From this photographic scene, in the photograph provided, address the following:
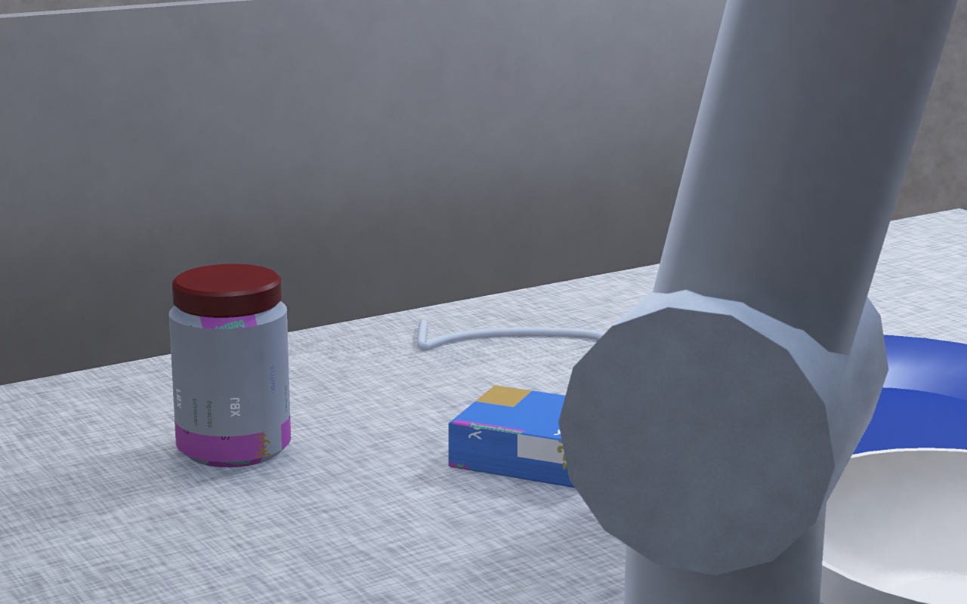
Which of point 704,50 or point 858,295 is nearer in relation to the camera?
point 858,295

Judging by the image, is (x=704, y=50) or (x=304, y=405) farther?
(x=704, y=50)

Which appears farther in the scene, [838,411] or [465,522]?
[465,522]

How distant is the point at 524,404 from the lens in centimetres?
99.6

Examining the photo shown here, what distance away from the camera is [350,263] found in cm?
144.8

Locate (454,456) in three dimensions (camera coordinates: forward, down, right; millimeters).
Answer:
(973, 89, -17)

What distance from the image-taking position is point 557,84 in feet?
4.99

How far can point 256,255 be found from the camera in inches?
55.00

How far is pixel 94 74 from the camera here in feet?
4.21

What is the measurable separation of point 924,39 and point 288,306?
3.033 feet

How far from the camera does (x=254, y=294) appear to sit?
947 mm

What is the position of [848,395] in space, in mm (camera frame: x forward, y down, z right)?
(603, 33, 130)

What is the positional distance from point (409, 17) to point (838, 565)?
0.73m

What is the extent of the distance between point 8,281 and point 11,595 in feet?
1.67

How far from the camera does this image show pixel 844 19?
1.805ft

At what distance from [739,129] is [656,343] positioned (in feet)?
0.26

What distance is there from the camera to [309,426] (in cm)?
103.8

